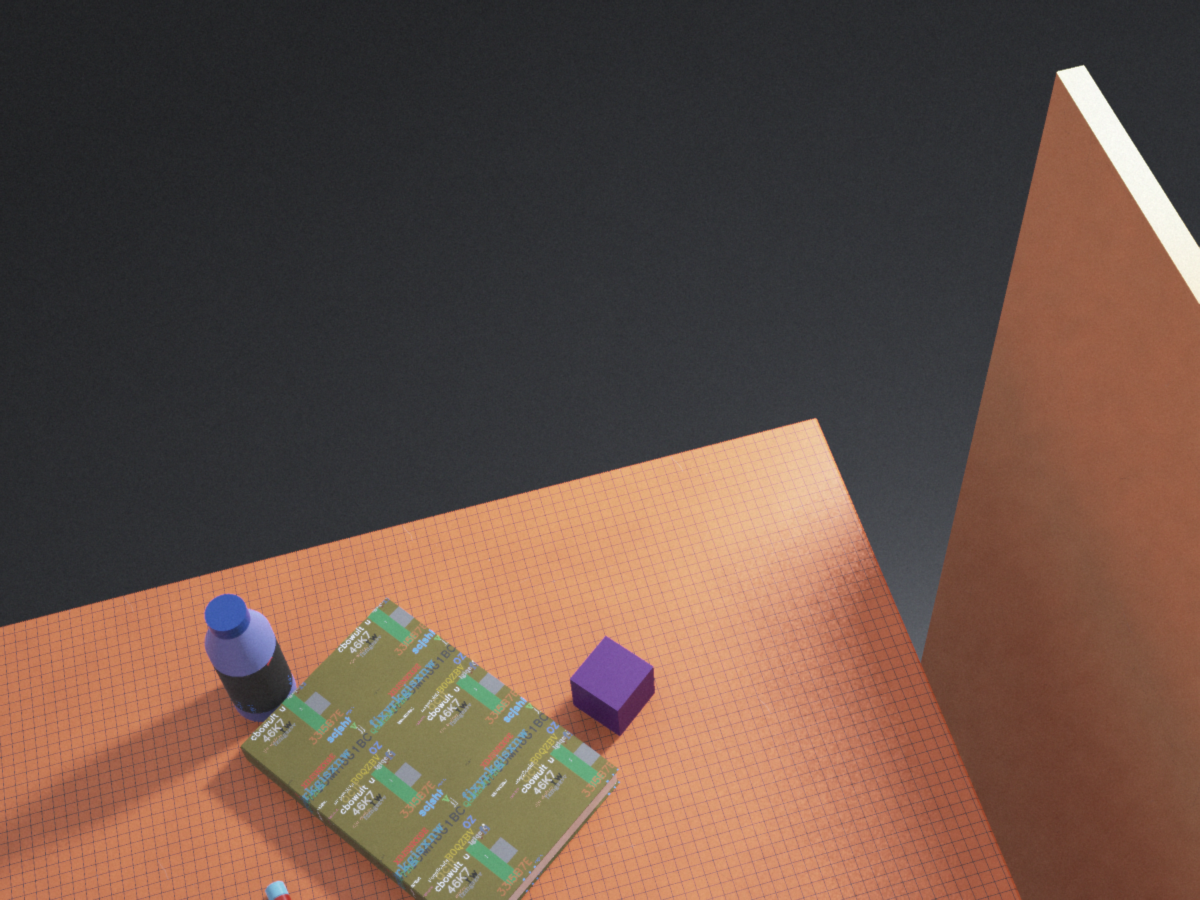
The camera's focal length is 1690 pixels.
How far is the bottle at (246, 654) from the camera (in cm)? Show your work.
Physical size ≈ 4.7 cm
Opposite edges: (216, 670), (276, 640)
Apparent size = √((276 - 216)² + (670 - 640)²) = 67 px
Depth = focal length · physical size / apparent size = 1690 · 4.7 / 67 = 118.6 cm
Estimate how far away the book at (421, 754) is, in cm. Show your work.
Physical size ≈ 23.5 cm
Opposite edges: (317, 668), (551, 862)
Apparent size = √((551 - 317)² + (862 - 668)²) = 304 px
Depth = focal length · physical size / apparent size = 1690 · 23.5 / 304 = 130.6 cm
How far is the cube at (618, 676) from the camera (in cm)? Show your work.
Physical size ≈ 5.7 cm
Opposite edges: (591, 716), (633, 654)
Apparent size = √((633 - 591)² + (716 - 654)²) = 75 px
Depth = focal length · physical size / apparent size = 1690 · 5.7 / 75 = 128.4 cm
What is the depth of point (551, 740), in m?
1.244
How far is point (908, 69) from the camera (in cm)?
259.8
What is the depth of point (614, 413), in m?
2.264
